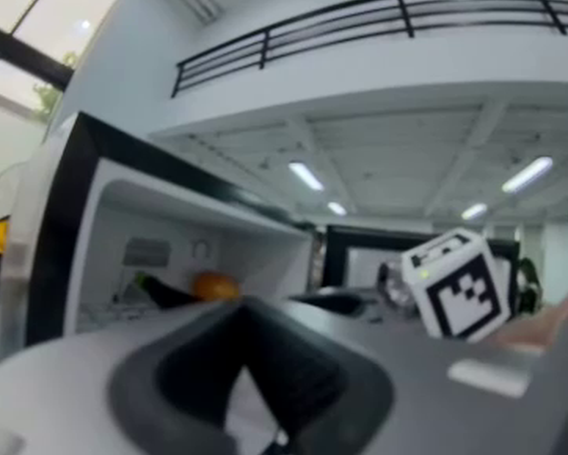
1. Which is closer to the camera if you compare point <396, 283> and point <32, 253>?
point <32, 253>
2. Which is closer to the camera if you compare point <201, 146> and point <109, 228>?
point <109, 228>
3. Which is closer to the camera if you compare point <54, 151> and point <98, 220>?
point <54, 151>
4. How far into the scene is point <331, 217>, counting from the camera in cm? Round it.
approx. 639 centimetres
5. Distance of point <331, 217> relative to point <32, 253> in cm? Round it.
approx. 647 centimetres
6. Between point <98, 220> and point <109, 228>, what's the distance in cm? Round it.
approx. 2 centimetres
